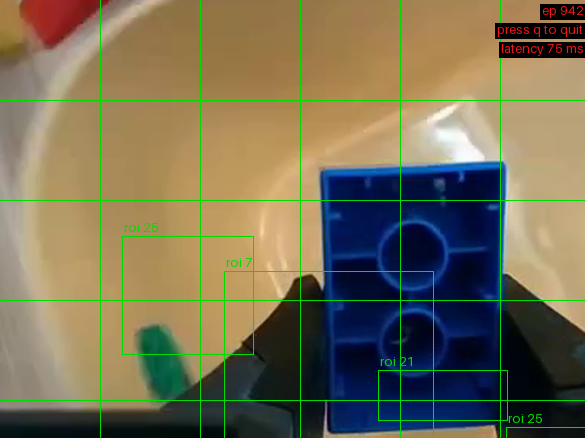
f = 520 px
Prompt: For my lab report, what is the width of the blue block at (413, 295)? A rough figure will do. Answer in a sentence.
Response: My estimate is 1 inch.

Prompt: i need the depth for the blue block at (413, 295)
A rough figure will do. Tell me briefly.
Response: About 4 inches.

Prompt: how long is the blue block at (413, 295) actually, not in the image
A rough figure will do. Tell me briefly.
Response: Approximately 2 inches.

